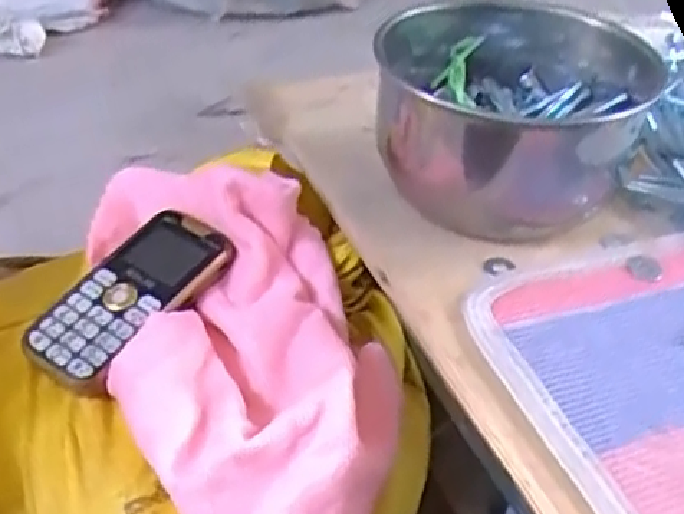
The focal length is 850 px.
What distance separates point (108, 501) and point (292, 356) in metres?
0.123

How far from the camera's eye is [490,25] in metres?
0.568

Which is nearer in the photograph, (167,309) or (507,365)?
(507,365)

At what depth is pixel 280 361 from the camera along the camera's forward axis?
0.481m

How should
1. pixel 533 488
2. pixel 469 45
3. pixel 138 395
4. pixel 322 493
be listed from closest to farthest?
1. pixel 533 488
2. pixel 322 493
3. pixel 138 395
4. pixel 469 45

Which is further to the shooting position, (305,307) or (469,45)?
(469,45)

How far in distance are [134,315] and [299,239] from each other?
0.117 metres

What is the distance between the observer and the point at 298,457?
1.393 feet

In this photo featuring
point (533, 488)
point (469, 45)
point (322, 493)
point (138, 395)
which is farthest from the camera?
point (469, 45)

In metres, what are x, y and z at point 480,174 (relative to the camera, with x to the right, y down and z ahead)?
(0.080, -0.048, 0.491)

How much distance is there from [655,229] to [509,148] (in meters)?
0.109

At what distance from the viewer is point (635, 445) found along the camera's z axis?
37.4cm

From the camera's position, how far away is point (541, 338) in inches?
17.05

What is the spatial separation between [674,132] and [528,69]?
12.7cm

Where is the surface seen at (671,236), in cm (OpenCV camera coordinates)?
(19.9, -1.3, 51.1)

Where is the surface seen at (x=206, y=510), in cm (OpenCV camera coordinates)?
(-6.8, 12.7, 42.3)

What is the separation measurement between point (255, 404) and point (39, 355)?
122 millimetres

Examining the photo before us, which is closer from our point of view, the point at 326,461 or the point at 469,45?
the point at 326,461

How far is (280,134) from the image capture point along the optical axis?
0.608m

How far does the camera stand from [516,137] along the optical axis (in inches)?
19.15

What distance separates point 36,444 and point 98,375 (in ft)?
0.169

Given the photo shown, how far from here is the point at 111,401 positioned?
46.2 cm

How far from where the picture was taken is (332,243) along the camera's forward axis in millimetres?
556
